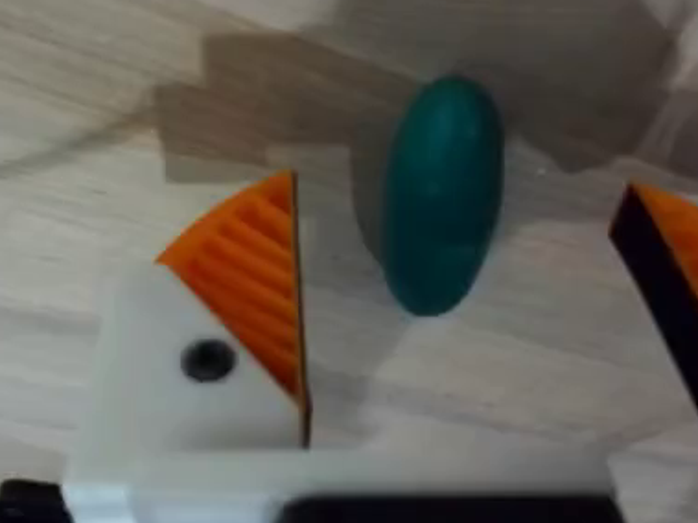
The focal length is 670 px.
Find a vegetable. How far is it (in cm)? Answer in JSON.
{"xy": [441, 197], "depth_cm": 17.1}
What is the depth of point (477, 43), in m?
0.18
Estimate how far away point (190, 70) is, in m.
0.18
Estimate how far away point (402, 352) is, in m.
0.24
